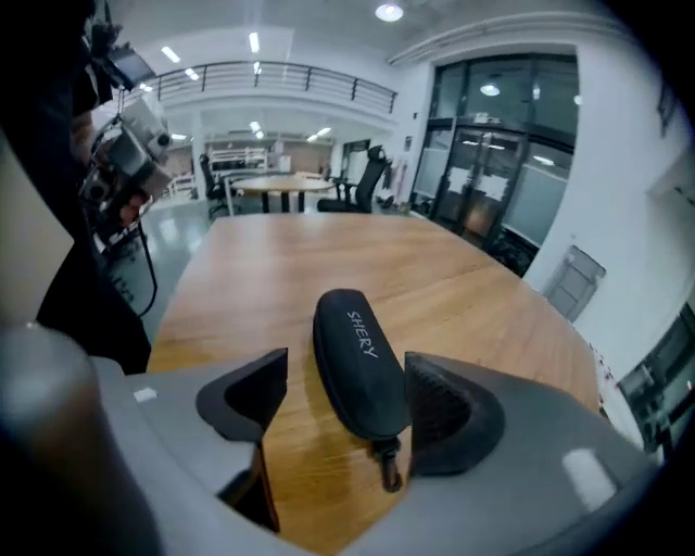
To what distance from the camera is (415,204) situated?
389.7cm

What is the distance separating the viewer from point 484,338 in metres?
0.204

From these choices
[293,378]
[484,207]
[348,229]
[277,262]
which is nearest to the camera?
[293,378]

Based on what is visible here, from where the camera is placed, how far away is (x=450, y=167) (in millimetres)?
2807

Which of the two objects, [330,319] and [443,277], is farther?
[443,277]

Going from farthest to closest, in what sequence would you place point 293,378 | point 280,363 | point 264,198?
1. point 264,198
2. point 293,378
3. point 280,363

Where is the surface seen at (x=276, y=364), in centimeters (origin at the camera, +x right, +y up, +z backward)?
(-3.2, -4.4, -7.0)

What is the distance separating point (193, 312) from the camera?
7.19 inches

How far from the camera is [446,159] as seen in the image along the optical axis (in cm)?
281.7

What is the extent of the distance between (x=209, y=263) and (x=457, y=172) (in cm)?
413.2

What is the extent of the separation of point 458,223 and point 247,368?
12.838 ft

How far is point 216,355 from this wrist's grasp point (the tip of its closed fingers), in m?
0.148

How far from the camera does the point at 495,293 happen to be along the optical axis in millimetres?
318

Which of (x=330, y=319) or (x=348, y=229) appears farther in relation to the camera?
(x=348, y=229)

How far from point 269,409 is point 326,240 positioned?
0.389 meters

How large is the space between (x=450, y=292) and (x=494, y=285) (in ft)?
0.669

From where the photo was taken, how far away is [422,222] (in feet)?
2.524

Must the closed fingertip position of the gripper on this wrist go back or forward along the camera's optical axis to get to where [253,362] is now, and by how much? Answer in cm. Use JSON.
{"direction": "back", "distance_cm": 4.5}

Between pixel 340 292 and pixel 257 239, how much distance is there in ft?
0.988

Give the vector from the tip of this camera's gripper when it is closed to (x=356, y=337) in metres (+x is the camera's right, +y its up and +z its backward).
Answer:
(0.019, -0.005, -0.038)

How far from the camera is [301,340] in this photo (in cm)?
18.6

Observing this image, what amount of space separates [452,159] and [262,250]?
164.96 inches

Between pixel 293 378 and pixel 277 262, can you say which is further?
pixel 277 262

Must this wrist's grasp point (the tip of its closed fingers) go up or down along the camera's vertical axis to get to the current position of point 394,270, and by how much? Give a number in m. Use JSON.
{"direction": "up", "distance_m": 0.058}

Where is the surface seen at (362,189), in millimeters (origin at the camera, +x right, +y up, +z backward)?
(181, 810, -1486)

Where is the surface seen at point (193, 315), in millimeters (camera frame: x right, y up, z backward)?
(-208, -59, -179)

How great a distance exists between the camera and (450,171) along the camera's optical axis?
111.51 inches
